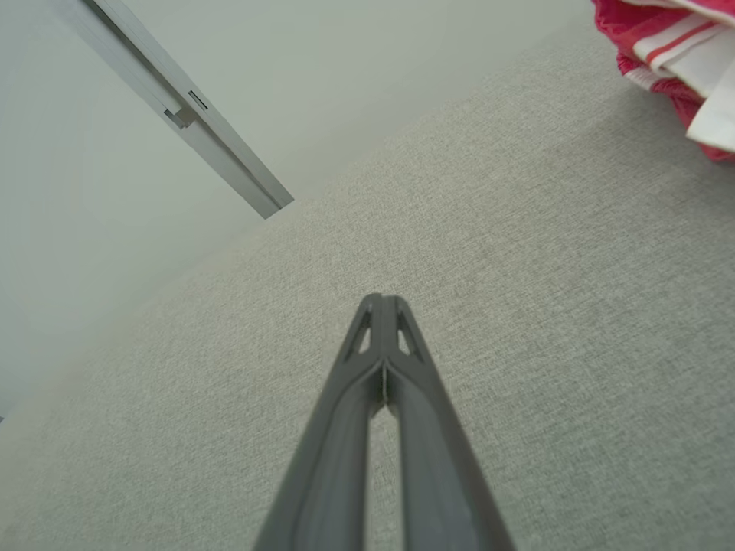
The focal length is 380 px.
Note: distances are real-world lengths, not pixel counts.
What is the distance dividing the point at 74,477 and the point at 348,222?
1.016ft

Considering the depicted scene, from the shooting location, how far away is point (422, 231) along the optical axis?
25.0 centimetres

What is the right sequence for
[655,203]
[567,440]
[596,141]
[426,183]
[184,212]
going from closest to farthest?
[567,440]
[655,203]
[596,141]
[426,183]
[184,212]

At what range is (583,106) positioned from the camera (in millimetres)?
246

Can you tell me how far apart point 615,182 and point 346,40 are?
21.52 inches

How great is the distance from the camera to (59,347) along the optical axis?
876 mm

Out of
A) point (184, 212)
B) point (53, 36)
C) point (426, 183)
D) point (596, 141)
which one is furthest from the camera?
point (184, 212)

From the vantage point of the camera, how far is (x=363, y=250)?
27.2cm

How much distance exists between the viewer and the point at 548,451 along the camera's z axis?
0.138 m

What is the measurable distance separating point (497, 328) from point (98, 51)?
27.72 inches

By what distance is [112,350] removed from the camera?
1.451 feet

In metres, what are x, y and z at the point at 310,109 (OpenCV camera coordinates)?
(-0.099, -0.288, 0.655)

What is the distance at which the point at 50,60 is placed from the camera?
1.805ft

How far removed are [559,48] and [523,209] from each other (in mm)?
213

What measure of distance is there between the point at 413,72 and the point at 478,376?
2.019ft

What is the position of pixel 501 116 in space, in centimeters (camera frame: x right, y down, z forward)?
(10.5, -12.4, 29.3)

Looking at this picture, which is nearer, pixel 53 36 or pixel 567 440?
pixel 567 440

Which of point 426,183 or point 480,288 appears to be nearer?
point 480,288

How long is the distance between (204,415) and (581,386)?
0.227 meters

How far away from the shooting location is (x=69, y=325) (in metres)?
0.845

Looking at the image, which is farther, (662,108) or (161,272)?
(161,272)

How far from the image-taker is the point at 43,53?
1.782ft

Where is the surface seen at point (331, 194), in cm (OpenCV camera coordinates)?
(-3.5, -8.0, 37.8)
